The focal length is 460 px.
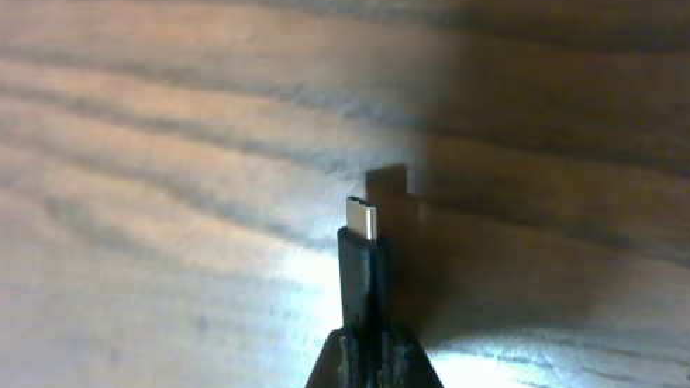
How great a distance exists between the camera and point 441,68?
8.0cm

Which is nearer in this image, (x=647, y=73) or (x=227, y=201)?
(x=647, y=73)

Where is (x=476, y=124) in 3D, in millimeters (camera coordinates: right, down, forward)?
(24, -12, 81)

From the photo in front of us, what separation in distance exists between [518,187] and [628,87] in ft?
0.077

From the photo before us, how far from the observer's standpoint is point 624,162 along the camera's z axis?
0.075 metres

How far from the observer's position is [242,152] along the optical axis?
9.9cm

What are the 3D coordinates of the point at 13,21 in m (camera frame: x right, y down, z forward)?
(-0.079, -0.041, 0.110)

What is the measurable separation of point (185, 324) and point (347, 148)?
0.222 ft

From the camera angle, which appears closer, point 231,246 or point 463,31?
point 463,31

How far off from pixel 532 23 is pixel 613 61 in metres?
0.014

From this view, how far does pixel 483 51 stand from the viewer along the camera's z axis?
7.7 cm

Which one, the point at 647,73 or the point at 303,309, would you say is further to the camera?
the point at 303,309

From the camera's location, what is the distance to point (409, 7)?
0.260 ft

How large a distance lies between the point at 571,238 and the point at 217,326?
8.6 cm

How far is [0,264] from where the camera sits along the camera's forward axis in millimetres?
140

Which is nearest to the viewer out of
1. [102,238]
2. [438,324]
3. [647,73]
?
[647,73]

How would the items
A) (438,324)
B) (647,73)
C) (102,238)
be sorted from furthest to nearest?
(102,238) > (438,324) > (647,73)

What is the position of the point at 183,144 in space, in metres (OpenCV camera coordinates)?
(-0.036, -0.011, 0.104)

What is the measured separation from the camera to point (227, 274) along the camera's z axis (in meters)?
0.111

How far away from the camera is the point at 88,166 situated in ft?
0.380

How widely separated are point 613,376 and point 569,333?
0.038 feet

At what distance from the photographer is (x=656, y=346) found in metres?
0.082
